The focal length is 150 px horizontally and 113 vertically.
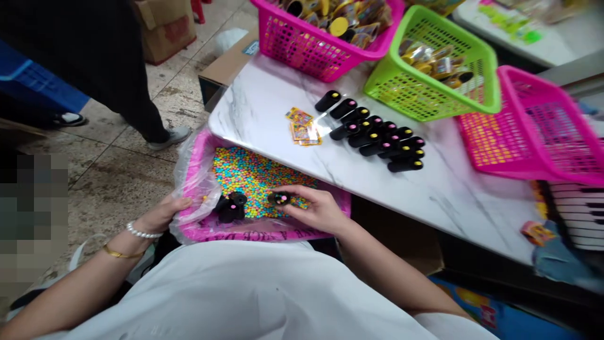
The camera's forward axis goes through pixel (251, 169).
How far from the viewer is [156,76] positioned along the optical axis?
3.250ft

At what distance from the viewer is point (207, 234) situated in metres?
0.227

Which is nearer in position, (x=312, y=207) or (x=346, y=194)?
(x=312, y=207)

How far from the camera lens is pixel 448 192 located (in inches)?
12.76

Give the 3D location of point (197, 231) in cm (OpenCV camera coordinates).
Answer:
(-8.5, 12.8, 23.1)

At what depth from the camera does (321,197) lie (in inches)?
9.32

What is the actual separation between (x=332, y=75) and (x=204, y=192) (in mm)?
397

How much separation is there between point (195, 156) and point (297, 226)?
10.68 inches

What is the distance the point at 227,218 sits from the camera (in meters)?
0.287

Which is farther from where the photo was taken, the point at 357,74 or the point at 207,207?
the point at 357,74

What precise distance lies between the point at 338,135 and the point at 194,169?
0.942 feet

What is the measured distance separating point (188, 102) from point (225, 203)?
108.7 cm

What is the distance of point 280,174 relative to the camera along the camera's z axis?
0.371 m

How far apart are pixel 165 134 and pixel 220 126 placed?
658 mm

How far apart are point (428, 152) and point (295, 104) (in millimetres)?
351

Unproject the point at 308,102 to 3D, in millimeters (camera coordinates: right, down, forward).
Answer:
(119, -184, 305)

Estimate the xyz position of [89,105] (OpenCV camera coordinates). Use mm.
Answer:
(-965, -508, 875)

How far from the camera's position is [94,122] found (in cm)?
86.5

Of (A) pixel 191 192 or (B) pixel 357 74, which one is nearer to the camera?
(A) pixel 191 192

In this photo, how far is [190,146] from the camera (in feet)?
0.811

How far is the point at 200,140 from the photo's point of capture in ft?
0.830
